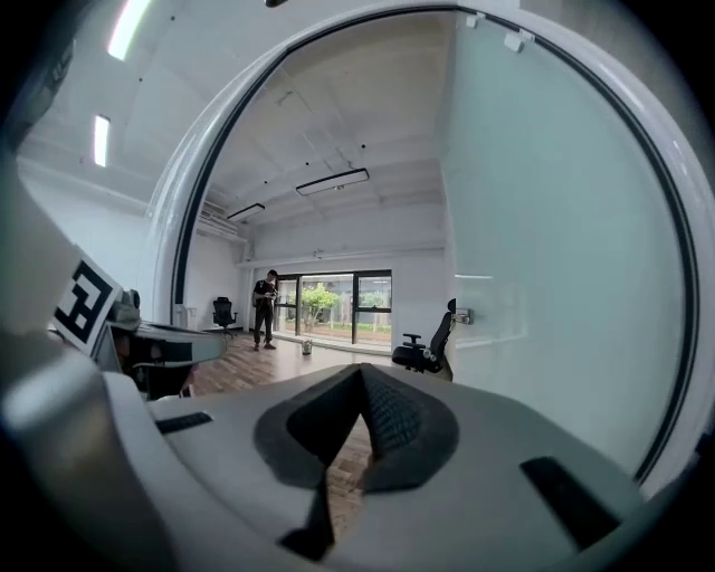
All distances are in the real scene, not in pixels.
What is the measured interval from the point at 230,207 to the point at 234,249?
4.937ft

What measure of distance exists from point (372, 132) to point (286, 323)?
5031mm

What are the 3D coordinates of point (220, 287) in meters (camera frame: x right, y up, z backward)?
(-4.100, -0.187, -4.260)

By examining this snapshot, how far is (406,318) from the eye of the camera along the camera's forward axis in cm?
324.6

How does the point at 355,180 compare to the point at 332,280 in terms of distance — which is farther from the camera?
the point at 332,280

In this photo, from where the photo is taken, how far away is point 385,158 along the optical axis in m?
2.35

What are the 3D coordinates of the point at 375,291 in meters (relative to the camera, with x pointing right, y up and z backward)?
(0.441, -0.222, -3.876)

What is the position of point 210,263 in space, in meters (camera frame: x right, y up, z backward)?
(-4.286, 0.539, -4.007)

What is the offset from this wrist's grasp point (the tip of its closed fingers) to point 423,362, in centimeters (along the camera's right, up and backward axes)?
(77.7, -87.9, -164.3)

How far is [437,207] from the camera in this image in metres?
3.10

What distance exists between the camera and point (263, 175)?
9.242 ft

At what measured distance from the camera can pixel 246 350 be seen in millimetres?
3025

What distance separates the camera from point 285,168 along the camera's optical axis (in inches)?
105.66

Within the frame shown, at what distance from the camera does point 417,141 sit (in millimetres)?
2071

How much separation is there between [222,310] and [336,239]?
3.85m

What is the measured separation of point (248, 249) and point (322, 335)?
3646 mm

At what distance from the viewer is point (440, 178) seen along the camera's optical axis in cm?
266.0

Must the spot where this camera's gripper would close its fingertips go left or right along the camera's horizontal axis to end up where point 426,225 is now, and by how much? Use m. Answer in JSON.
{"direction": "right", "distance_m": 1.404}

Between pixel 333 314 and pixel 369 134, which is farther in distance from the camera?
pixel 333 314

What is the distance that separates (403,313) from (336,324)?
5.838 ft

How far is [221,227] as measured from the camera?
3.89 m

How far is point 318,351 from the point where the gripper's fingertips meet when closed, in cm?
377.7

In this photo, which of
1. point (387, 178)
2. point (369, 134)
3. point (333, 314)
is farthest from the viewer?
point (333, 314)

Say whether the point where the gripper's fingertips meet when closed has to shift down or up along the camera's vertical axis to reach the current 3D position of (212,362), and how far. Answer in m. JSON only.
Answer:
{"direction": "down", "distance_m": 1.304}

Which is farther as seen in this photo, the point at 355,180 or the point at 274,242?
the point at 274,242

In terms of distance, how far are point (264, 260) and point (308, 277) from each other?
4.457 feet

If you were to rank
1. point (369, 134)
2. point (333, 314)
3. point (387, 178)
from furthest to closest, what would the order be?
point (333, 314)
point (387, 178)
point (369, 134)
